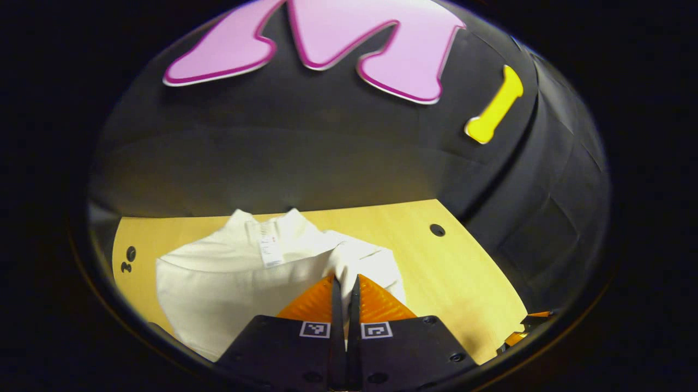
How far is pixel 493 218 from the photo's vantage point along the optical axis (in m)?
0.58

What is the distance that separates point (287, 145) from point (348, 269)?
18.7 centimetres

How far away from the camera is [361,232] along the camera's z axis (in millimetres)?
383

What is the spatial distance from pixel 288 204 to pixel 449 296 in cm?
39.4

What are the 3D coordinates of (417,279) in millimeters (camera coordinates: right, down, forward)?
(136, 179, 294)

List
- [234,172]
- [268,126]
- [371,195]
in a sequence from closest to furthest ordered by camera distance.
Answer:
[268,126], [234,172], [371,195]

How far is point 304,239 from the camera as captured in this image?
12.79 inches

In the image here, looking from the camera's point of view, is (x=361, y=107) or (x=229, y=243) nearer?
(x=361, y=107)

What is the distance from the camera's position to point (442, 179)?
43.3cm

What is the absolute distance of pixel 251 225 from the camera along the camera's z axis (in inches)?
12.07

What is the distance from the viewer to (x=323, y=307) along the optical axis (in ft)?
0.28

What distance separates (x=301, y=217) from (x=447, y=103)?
37.6 cm

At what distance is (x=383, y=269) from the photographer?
30.5 centimetres

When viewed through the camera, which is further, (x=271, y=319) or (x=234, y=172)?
(x=234, y=172)

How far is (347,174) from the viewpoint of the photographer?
0.31 meters

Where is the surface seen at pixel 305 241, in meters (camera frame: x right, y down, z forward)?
(-0.085, 0.091, 0.322)

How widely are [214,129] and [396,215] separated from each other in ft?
1.46

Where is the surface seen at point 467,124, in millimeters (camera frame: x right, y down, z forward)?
(240, -174, 262)

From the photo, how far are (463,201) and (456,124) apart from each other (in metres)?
0.48

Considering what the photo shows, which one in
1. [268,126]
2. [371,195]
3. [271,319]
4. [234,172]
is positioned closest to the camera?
[271,319]

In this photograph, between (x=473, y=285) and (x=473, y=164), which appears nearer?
(x=473, y=285)

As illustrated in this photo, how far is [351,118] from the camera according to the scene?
0.662 feet

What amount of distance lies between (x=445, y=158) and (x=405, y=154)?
0.13 m
